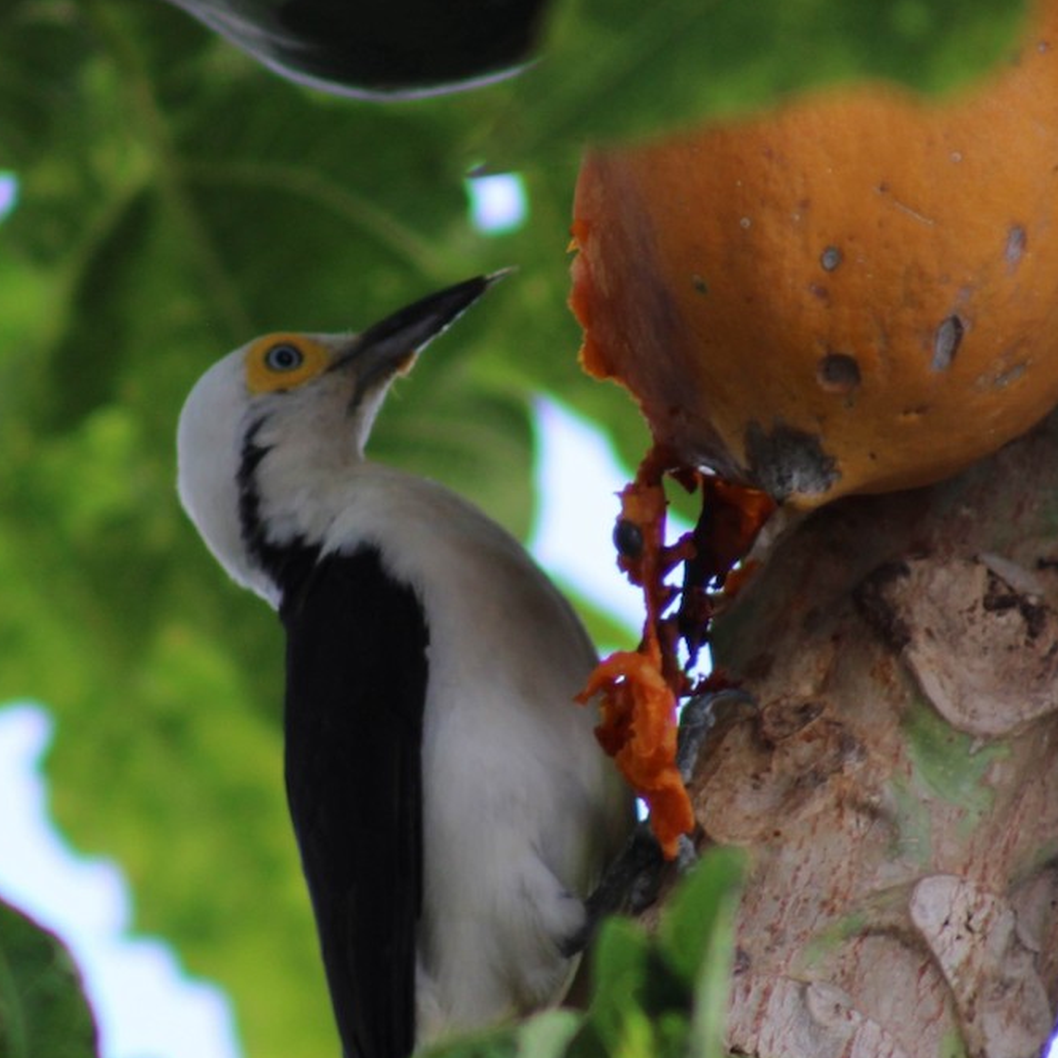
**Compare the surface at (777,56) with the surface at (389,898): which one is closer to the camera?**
The surface at (777,56).

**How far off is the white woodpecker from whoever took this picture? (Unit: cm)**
78.0cm.

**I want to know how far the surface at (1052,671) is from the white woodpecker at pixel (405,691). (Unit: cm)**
24.0cm.

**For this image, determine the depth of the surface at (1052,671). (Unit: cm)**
56.2cm.

